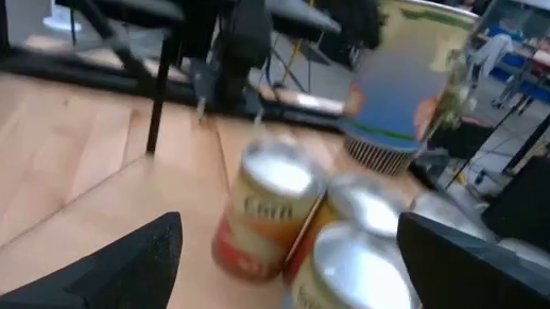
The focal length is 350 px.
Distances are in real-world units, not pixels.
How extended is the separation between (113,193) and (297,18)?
772 millimetres

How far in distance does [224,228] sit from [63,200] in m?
0.19

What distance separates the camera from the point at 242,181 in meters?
0.25

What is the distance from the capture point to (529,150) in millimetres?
2901

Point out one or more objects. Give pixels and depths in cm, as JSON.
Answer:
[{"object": "blurred can", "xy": [268, 219], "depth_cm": 24.3}]

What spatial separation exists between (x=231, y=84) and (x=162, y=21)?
37.8cm

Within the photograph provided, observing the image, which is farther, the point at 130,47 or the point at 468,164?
the point at 468,164

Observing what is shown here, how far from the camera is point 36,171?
357mm

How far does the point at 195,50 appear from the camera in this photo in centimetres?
91.9

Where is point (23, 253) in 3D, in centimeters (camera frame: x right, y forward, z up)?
(-17.8, 23.2, -7.0)

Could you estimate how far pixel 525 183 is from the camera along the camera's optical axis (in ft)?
7.12

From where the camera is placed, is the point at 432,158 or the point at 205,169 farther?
the point at 432,158

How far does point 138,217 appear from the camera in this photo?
0.978 ft

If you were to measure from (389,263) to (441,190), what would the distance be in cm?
46.4

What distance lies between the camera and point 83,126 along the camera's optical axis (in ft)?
1.48

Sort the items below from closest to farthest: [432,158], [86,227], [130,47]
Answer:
[86,227] < [130,47] < [432,158]

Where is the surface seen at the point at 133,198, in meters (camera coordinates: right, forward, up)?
(-0.132, 0.314, -0.041)

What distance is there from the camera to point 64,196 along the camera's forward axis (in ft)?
1.12
